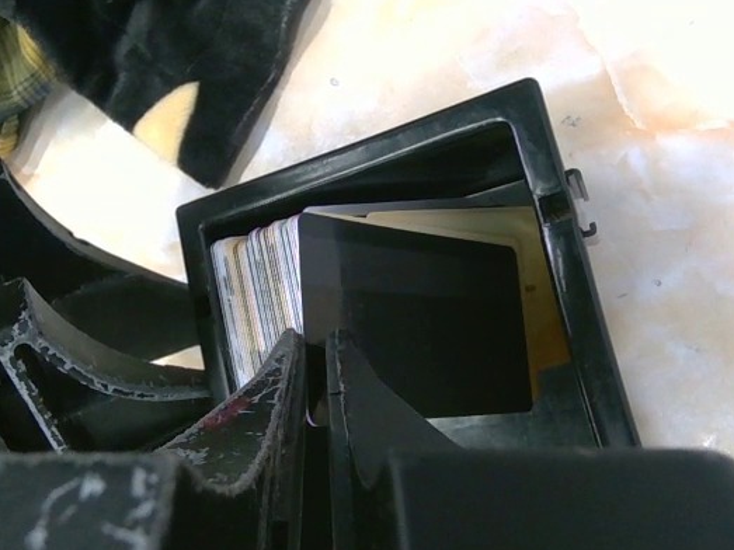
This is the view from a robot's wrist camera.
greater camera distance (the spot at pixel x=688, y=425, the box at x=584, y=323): The spot at pixel x=688, y=425
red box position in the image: Not visible
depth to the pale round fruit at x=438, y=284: Pale round fruit not visible
